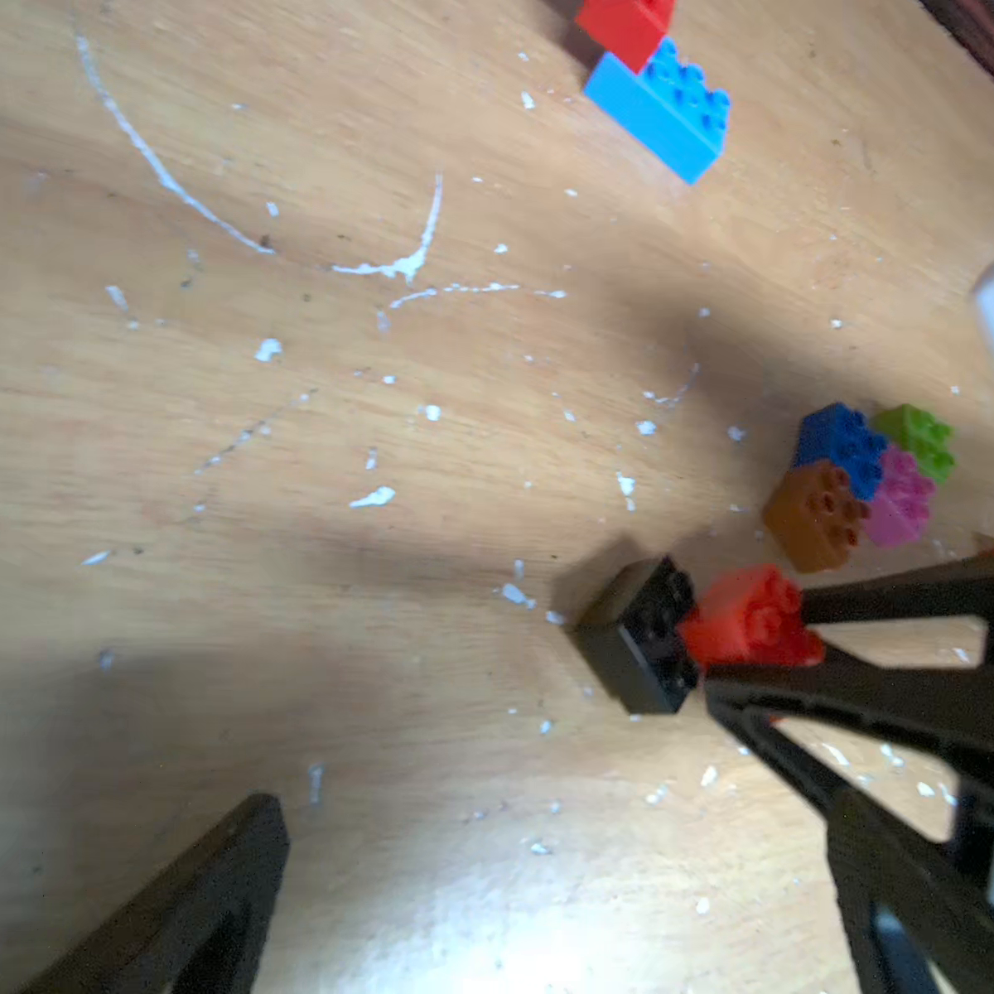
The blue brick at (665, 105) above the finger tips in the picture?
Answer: Yes.
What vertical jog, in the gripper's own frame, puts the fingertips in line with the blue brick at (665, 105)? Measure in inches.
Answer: Move 4.8 inches up.
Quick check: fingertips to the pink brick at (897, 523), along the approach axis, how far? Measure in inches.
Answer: 6.3 inches forward.
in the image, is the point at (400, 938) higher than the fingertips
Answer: No.
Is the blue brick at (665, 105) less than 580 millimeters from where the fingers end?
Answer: Yes
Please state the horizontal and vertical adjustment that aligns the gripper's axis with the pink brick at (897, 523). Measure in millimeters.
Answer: Shift 162 millimeters to the right and 35 millimeters down.
